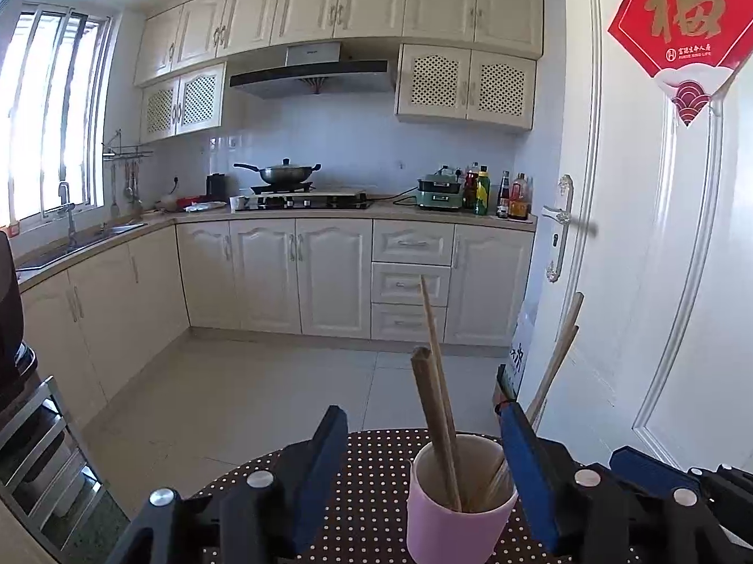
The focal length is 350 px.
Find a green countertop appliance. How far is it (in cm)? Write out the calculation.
Location: (438, 191)
Edges: (418, 186), (463, 189)
Apparent size = √((463 − 418)² + (189 − 186)²) = 45 px
Real size ≈ 23.4 cm
Distance from the camera = focal length × real size ÷ apparent size = 350 × 23.4 ÷ 45 = 182.0 cm
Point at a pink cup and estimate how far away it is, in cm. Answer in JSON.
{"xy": [448, 542], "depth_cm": 21.7}
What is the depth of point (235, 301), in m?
1.820
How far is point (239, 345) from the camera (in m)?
1.848
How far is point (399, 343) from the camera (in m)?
1.939
